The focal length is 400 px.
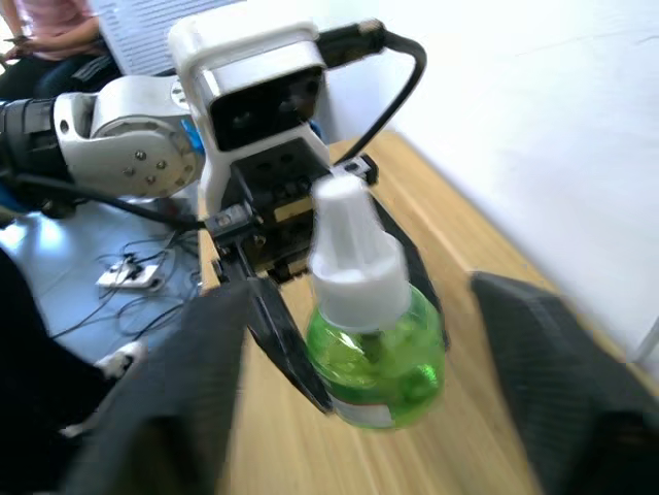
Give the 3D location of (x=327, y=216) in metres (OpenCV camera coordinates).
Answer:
(-0.001, -0.006, 0.094)

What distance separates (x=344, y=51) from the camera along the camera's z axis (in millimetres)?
150

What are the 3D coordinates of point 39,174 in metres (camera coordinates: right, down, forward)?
(-0.161, -0.038, 0.215)

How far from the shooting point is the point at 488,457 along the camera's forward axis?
0.236 meters

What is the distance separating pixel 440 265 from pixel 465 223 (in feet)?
0.218

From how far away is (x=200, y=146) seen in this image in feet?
0.727

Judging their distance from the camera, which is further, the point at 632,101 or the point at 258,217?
the point at 632,101

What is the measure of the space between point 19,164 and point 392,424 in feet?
0.750

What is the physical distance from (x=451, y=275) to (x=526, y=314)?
11.03 inches

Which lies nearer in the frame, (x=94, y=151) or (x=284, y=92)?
(x=284, y=92)

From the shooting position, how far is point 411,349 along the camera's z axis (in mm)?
112

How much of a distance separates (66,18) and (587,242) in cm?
159.9

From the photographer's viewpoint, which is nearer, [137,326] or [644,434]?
[644,434]

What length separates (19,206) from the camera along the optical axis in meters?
0.221

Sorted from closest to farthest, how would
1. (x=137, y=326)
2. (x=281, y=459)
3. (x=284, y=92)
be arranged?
(x=284, y=92), (x=281, y=459), (x=137, y=326)

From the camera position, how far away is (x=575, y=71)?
24.7 centimetres

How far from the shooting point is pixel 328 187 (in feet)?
0.313

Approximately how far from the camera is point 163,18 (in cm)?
115.6

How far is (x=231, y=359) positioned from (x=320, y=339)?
0.141ft

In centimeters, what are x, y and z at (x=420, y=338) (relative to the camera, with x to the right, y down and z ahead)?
(2.5, 2.7, 11.3)

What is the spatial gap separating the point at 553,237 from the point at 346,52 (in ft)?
0.837

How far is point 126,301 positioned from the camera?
140.8 cm

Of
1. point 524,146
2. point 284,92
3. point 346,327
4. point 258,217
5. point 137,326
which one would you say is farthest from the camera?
point 137,326
